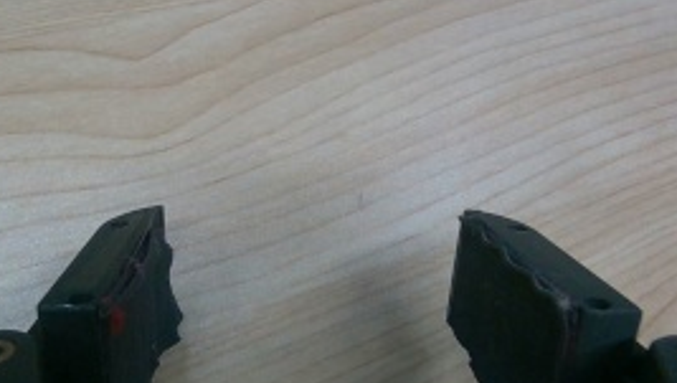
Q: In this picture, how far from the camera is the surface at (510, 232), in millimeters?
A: 93 mm
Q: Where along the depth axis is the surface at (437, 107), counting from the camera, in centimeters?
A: 14.6 cm
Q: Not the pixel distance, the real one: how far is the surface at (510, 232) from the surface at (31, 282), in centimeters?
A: 9.0 cm
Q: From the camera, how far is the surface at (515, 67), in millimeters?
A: 158 mm
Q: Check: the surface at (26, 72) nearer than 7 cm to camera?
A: No
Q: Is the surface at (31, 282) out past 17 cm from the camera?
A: No
